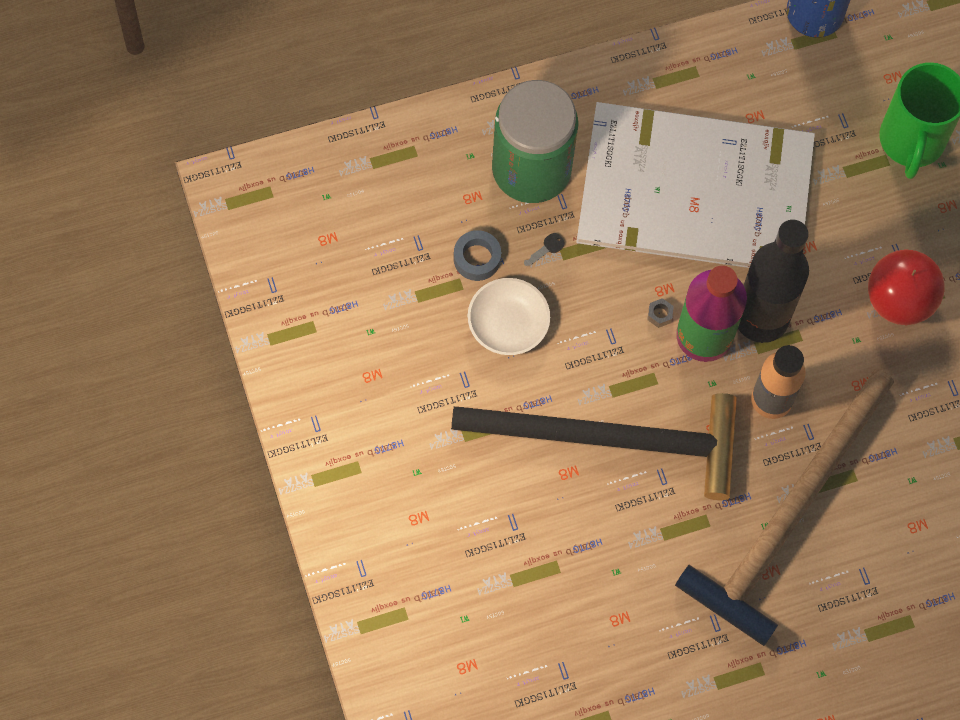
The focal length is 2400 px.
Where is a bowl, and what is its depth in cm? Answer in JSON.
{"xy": [508, 316], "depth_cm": 257.6}
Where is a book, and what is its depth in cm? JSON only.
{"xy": [691, 184], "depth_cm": 262.5}
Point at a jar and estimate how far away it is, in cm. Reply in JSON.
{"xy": [534, 141], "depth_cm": 249.9}
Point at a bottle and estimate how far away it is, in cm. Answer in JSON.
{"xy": [779, 382], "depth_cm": 245.7}
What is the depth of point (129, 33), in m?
3.642
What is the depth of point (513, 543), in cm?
249.5
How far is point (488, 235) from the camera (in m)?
2.592
